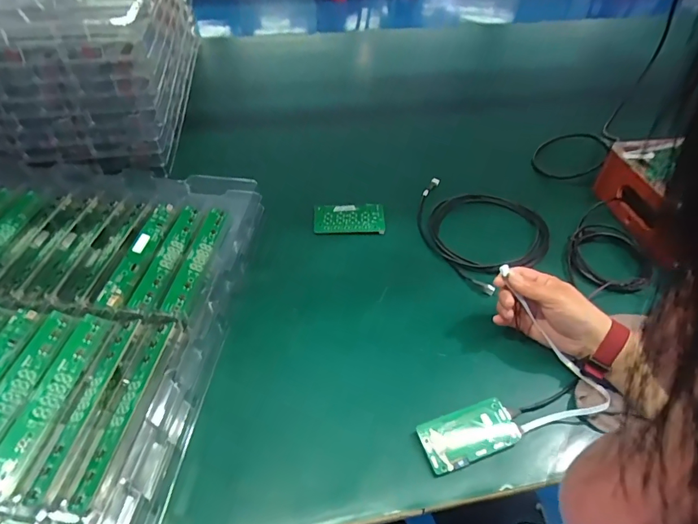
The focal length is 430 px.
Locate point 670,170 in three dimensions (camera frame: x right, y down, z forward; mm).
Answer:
(467, -133, 619)

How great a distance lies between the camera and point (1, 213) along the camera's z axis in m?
0.560

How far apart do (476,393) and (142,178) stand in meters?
0.537

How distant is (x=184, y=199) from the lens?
1.920 feet

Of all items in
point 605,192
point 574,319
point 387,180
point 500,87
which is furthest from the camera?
point 387,180

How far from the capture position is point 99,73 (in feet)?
1.964

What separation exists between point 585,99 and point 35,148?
1.113 metres

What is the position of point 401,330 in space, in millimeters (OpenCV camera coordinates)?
(66, 86, 539)

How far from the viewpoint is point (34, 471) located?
0.353 m

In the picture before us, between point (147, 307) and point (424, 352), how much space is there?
0.323 meters

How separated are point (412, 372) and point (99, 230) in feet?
1.421

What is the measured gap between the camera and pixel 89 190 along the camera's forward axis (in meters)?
0.587

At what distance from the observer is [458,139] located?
1.108 m

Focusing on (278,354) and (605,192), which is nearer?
(278,354)

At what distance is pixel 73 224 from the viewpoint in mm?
552

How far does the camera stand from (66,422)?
389 mm

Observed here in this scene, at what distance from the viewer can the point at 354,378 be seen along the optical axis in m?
0.514

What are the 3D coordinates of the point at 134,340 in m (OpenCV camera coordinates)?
(-0.225, 0.082, 0.445)

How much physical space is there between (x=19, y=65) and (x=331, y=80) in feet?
2.720

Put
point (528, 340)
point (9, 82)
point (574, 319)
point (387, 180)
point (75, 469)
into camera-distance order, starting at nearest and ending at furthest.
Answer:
point (75, 469), point (574, 319), point (528, 340), point (9, 82), point (387, 180)

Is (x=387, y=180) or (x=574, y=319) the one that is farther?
(x=387, y=180)

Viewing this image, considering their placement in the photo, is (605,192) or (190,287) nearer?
(190,287)

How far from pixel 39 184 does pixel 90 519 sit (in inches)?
18.47
